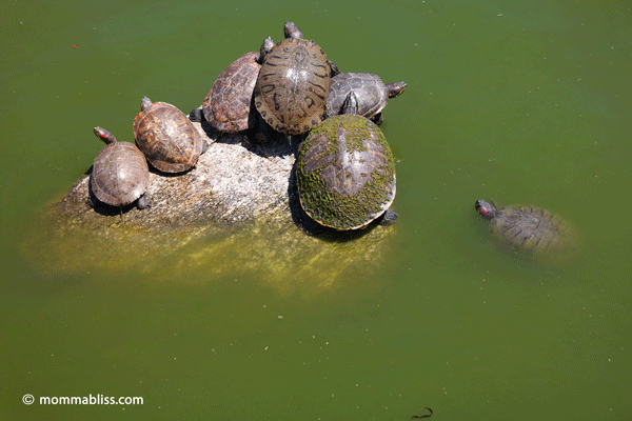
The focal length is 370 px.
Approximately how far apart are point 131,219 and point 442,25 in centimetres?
611

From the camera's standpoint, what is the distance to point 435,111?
5.76 m

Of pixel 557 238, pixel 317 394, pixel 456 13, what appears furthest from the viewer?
pixel 456 13

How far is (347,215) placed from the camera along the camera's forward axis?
425 cm

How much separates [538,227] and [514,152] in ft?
4.41

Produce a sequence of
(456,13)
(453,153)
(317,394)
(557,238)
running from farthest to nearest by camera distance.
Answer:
(456,13) → (453,153) → (557,238) → (317,394)

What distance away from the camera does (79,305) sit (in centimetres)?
424

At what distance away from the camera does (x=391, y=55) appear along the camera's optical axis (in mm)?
6363

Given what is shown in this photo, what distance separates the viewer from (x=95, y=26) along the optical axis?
276 inches

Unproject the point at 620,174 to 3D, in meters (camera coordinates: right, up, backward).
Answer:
(4.14, 0.49, -5.02)

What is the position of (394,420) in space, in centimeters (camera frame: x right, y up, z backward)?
(74, -198, -349)

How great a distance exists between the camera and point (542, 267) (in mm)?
4332

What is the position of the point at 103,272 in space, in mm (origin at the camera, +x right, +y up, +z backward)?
(-2574, -747, -4484)

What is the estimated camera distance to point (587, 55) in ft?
20.1

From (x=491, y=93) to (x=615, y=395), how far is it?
14.1ft

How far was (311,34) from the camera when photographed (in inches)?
258

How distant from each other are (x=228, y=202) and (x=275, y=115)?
51.0 inches

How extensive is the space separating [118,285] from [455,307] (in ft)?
12.8

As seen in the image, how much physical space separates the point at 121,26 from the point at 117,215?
4.27m

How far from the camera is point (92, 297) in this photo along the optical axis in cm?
430

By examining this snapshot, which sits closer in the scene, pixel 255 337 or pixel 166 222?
pixel 255 337

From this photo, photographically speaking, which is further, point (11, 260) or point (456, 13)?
point (456, 13)

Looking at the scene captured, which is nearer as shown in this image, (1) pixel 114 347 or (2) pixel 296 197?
(1) pixel 114 347
